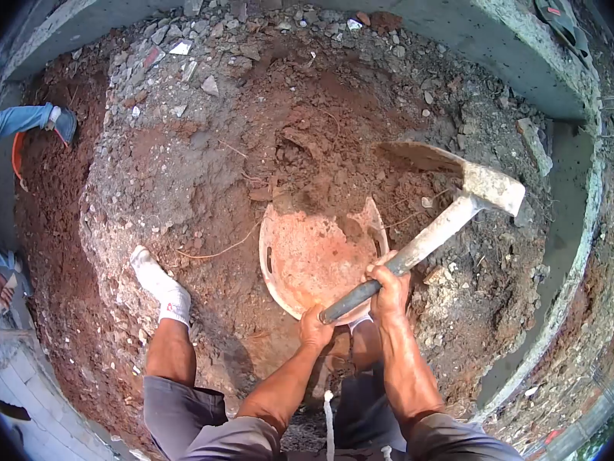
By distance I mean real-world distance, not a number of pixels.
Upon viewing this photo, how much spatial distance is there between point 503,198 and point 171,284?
69.3 cm

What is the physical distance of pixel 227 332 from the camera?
0.755 metres

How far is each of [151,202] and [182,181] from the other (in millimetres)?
102

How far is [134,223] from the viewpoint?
49.9cm

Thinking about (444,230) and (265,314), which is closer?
(444,230)

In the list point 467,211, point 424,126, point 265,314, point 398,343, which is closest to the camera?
point 467,211

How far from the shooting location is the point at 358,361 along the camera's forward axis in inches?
22.04

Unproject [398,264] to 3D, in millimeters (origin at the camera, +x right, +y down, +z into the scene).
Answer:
(142, 54, 348)

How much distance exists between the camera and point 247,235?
0.703 metres

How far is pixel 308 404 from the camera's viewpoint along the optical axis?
0.641m

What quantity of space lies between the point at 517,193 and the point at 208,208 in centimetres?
63.4

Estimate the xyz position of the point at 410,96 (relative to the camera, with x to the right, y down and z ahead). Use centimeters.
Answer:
(26.7, -35.1, 50.6)

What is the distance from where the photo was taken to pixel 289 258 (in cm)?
81.6

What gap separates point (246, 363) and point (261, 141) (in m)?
0.712

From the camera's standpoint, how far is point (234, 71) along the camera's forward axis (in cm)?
43.4

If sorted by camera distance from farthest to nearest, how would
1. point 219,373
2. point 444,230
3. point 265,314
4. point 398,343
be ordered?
1. point 265,314
2. point 219,373
3. point 398,343
4. point 444,230

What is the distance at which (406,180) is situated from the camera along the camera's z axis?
2.155 ft

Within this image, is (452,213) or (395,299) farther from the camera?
(395,299)

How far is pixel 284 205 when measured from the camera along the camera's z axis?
0.768m

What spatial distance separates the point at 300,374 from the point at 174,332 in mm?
281

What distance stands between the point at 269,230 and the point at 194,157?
0.350m

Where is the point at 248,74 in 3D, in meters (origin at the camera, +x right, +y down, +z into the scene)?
(-0.147, -0.387, 0.483)

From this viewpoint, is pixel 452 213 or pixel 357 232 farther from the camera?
pixel 357 232
